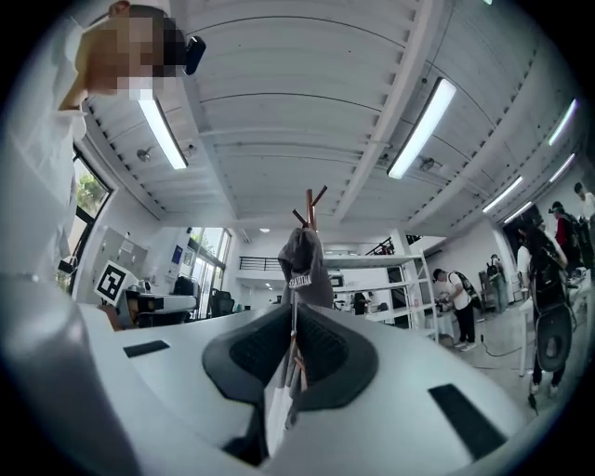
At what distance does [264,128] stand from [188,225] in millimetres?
2546

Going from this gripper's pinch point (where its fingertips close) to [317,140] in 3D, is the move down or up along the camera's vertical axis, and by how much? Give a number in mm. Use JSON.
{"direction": "up", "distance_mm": 1158}

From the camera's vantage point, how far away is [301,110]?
1.134m

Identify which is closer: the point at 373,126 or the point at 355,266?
the point at 373,126

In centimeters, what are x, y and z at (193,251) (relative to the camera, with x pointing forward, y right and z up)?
(437.1, -366.9, -56.3)

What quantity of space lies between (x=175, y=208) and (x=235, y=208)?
1530mm

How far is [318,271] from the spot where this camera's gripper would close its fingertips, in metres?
0.288

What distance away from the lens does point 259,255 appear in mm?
6550

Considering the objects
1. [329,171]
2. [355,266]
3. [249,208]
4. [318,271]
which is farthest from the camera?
[249,208]

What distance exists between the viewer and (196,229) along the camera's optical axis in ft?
14.842

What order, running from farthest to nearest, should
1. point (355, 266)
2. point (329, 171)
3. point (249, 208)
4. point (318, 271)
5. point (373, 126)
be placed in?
point (249, 208)
point (355, 266)
point (329, 171)
point (373, 126)
point (318, 271)

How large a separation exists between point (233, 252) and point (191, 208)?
452.7cm

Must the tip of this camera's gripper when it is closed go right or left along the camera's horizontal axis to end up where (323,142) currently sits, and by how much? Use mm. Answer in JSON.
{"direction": "right", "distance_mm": 321}

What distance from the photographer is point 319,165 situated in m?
1.768

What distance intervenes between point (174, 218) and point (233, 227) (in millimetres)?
1466

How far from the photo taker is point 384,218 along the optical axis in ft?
9.400

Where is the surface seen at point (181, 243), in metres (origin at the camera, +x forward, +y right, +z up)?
(3.306, -3.217, -0.207)

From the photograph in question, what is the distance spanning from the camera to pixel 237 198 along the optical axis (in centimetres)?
234.0

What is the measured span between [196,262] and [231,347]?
5.843 meters

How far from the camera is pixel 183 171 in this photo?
1.696 meters

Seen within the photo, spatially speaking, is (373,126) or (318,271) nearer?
(318,271)

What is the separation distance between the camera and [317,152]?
1579mm

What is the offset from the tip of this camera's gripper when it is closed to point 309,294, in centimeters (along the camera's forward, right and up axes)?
(27.5, 4.3, -11.3)

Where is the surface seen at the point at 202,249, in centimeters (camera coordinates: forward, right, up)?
(482.8, -363.4, -53.6)

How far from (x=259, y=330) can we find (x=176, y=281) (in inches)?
176.37

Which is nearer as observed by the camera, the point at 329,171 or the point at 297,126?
the point at 297,126

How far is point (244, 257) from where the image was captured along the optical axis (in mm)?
6527
